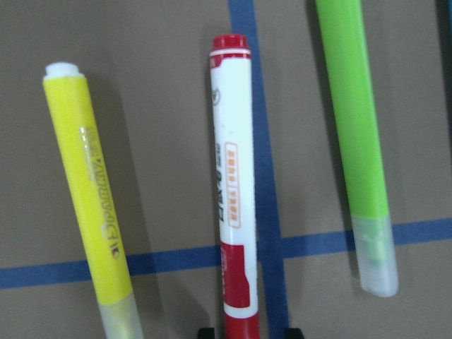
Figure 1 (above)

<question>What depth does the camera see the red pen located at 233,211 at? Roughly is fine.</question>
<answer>I'd estimate 13 cm.</answer>
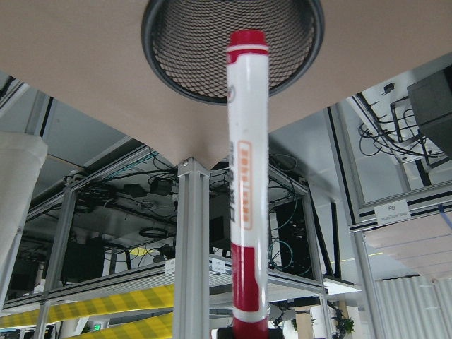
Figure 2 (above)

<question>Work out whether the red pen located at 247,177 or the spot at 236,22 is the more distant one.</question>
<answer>The spot at 236,22.</answer>
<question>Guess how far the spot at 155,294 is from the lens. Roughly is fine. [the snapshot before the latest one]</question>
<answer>Approximately 15 cm.</answer>
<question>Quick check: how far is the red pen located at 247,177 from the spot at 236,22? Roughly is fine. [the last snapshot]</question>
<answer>13 cm or so.</answer>
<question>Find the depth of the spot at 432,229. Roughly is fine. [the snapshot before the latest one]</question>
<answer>The depth is 15 cm.</answer>
